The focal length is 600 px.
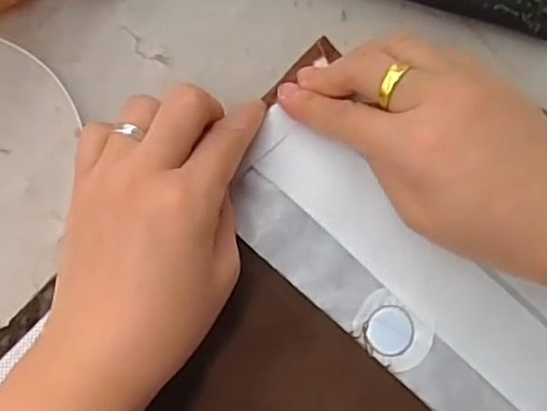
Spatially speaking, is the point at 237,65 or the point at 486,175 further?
the point at 237,65

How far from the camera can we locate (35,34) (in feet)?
0.859

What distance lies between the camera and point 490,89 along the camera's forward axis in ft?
0.752

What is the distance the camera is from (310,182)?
266mm

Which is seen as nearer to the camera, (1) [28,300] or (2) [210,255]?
(2) [210,255]

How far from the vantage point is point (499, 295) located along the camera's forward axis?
0.270 m

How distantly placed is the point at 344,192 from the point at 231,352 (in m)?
0.085

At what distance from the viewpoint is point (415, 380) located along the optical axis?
0.878 feet

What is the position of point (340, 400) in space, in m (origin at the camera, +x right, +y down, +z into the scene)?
(0.029, 0.084, 0.265)

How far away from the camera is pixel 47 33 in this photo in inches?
10.34

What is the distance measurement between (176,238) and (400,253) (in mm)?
109

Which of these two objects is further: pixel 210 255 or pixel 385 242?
pixel 385 242

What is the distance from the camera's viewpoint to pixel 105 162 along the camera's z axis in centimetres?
22.7

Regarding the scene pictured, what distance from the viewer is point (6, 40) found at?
0.256 meters

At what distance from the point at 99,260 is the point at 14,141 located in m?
0.082

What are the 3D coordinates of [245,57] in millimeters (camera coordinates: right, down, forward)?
(-13, -69, 274)

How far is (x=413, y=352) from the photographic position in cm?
26.9

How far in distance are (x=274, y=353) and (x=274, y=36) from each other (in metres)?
0.144

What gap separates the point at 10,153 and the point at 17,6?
0.066 metres

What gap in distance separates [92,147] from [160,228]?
49 mm

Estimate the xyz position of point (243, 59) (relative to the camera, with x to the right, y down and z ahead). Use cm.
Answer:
(-1.4, -6.8, 27.4)
